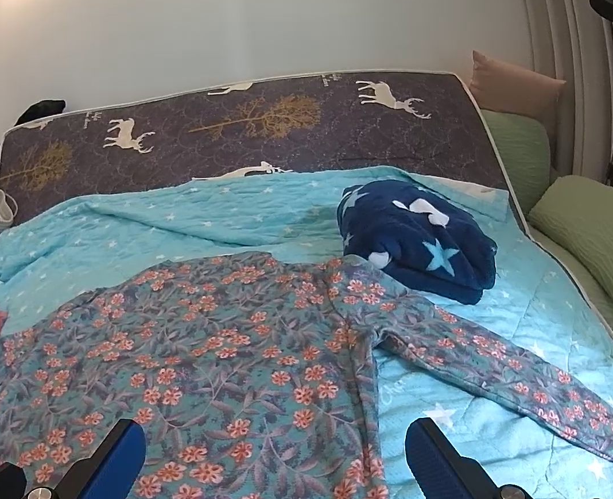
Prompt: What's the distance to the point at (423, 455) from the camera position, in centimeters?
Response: 8.8 cm

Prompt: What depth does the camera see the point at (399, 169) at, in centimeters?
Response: 96.8 cm

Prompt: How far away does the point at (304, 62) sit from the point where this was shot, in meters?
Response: 1.281 m

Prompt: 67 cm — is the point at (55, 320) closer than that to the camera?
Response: Yes

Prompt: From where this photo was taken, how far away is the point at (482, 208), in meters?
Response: 0.913 m

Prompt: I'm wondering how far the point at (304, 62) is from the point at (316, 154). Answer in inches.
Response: 19.9 in

